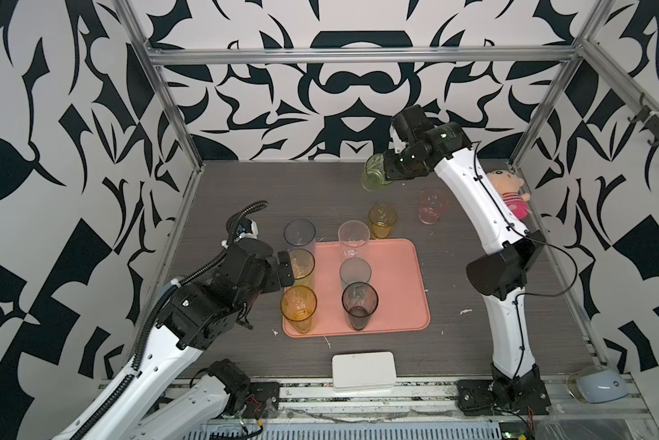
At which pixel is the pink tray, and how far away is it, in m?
(396, 270), 1.002 m
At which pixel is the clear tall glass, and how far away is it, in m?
(353, 236), 0.920 m
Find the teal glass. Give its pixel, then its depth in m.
(353, 269), 0.847 m
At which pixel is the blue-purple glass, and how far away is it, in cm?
(299, 233), 88.0 cm
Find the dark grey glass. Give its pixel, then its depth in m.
(359, 301), 0.853 m
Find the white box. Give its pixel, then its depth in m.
(367, 370), 0.752 m
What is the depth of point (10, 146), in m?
0.569
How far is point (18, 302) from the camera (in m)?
0.578
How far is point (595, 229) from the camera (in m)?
0.895
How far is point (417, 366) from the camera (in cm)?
80.9
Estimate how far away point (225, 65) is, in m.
0.998
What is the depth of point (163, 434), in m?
0.517
